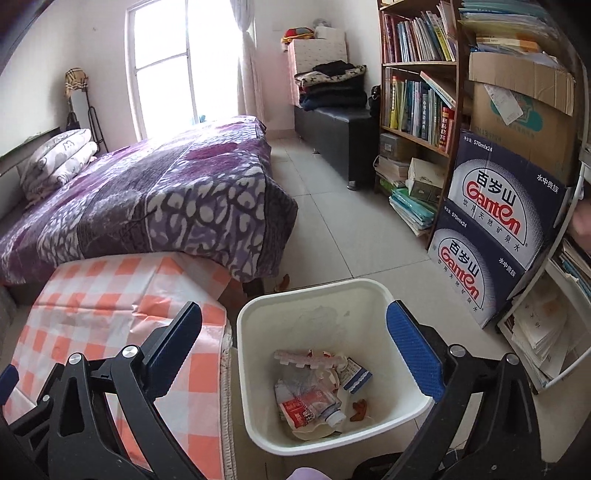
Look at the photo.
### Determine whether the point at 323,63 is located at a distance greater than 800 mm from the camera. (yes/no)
yes

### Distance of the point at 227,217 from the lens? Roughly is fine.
442 mm

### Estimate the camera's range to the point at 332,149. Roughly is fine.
1242 mm

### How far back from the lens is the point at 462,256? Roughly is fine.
559 mm

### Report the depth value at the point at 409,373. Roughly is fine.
243 mm

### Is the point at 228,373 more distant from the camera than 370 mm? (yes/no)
no

